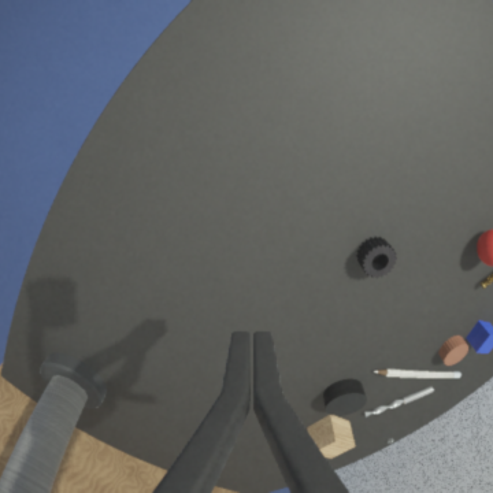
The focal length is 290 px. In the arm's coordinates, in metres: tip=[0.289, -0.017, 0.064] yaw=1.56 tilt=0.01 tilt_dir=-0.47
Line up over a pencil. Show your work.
Pencil: pixel (418, 374)
Where the gripper would land: (252, 235)
Error right in the image ≈ 0.193 m
Error up in the image ≈ -0.170 m
Image right, in the arm's axes = (cos(yaw), sin(yaw)) = (cos(1.56), sin(1.56)) = (0.011, 1.000)
Image up, in the arm's axes = (-sin(yaw), cos(yaw)) = (-1.000, 0.011)
Move = error right × image right + error up × image up = 0.193 × (0.011, 1.000) + (-0.170) × (-1.000, 0.011) = (0.172, 0.191) m
Goal = tip + move = (0.289, -0.017) + (0.172, 0.191) = (0.461, 0.174) m
Distance to move = √(0.172² + 0.191²) = 0.257 m
Lined up already (within 0.02 m)? 0.257 ≥ 0.02, so no
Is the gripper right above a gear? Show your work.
Gear: pixel (381, 260)
Where the gripper would land: (252, 235)
Error right in the image ≈ 0.100 m
Error up in the image ≈ -0.018 m
Image right, in the arm's axes = (cos(yaw), sin(yaw)) = (cos(1.56), sin(1.56)) = (0.011, 1.000)
Image up, in the arm's axes = (-sin(yaw), cos(yaw)) = (-1.000, 0.011)
Move = error right × image right + error up × image up = 0.100 × (0.011, 1.000) + (-0.018) × (-1.000, 0.011) = (0.019, 0.100) m
Goal = tip + move = (0.289, -0.017) + (0.019, 0.100) = (0.308, 0.083) m
Distance to move = √(0.019² + 0.100²) = 0.102 m
Lined up (within 0.02 m)? 0.102 ≥ 0.02, so no
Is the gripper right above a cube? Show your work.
Cube: pixel (332, 436)
Where the gripper would land: (252, 235)
Error right in the image ≈ 0.097 m
Error up in the image ≈ -0.247 m
Image right, in the arm's axes = (cos(yaw), sin(yaw)) = (cos(1.56), sin(1.56)) = (0.011, 1.000)
Image up, in the arm's axes = (-sin(yaw), cos(yaw)) = (-1.000, 0.011)
Move = error right × image right + error up × image up = 0.097 × (0.011, 1.000) + (-0.247) × (-1.000, 0.011) = (0.248, 0.094) m
Goal = tip + move = (0.289, -0.017) + (0.248, 0.094) = (0.537, 0.077) m
Distance to move = √(0.248² + 0.094²) = 0.265 m
Lined up (within 0.02 m)? 0.265 ≥ 0.02, so no
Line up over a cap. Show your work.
Cap: pixel (453, 349)
Where the gripper would land: (252, 235)
Error right in the image ≈ 0.221 m
Error up in the image ≈ -0.127 m
Image right, in the arm's axes = (cos(yaw), sin(yaw)) = (cos(1.56), sin(1.56)) = (0.011, 1.000)
Image up, in the arm's axes = (-sin(yaw), cos(yaw)) = (-1.000, 0.011)
Move = error right × image right + error up × image up = 0.221 × (0.011, 1.000) + (-0.127) × (-1.000, 0.011) = (0.129, 0.220) m
Goal = tip + move = (0.289, -0.017) + (0.129, 0.220) = (0.418, 0.203) m
Distance to move = √(0.129² + 0.220²) = 0.255 m
Lined up already (within 0.02 m)? 0.255 ≥ 0.02, so no
